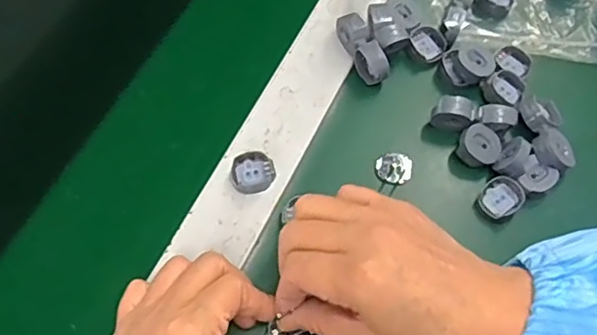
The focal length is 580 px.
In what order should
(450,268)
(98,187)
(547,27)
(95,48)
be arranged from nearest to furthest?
(450,268)
(98,187)
(547,27)
(95,48)

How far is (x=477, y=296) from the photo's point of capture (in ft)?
0.930

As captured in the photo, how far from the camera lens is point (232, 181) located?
384 mm

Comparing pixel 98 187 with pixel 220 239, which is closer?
pixel 220 239

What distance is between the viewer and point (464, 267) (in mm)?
294

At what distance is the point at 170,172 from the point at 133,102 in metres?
0.059

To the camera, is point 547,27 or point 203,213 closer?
point 203,213

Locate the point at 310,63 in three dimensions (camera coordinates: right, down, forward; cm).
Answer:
(0.9, -7.8, 43.3)

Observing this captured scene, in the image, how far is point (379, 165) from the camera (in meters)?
0.394

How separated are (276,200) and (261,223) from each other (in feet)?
0.061

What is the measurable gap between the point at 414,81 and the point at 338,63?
2.32 inches

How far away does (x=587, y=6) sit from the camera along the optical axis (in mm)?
462

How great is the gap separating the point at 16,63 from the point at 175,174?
60.0 centimetres

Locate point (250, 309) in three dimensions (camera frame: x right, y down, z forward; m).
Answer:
(-0.027, 0.081, 0.328)

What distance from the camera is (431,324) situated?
0.274 meters

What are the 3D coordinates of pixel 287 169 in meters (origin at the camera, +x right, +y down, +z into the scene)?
(-0.007, 0.001, 0.390)

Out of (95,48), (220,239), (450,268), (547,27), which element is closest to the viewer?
(450,268)

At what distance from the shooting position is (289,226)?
0.316m

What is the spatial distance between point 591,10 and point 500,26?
0.076 m

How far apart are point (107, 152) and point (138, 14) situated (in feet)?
2.186

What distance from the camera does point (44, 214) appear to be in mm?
394

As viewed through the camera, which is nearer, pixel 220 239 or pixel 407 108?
pixel 220 239

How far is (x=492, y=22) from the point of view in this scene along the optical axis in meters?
0.456
